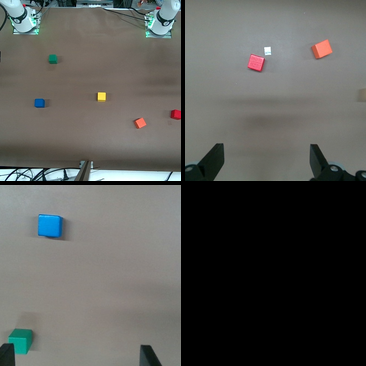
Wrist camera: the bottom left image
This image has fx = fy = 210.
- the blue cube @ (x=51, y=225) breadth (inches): 2
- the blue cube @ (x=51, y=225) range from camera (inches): 20
